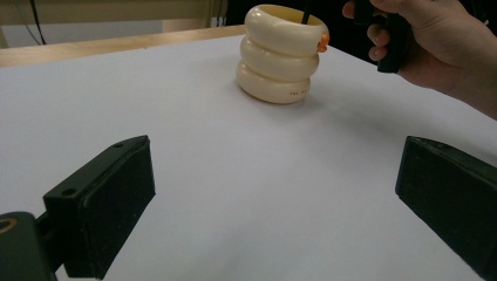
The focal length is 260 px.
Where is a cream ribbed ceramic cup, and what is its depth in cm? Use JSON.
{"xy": [281, 43], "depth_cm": 27.7}
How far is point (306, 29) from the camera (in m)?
0.272
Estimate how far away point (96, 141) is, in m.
0.220
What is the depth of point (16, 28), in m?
1.140
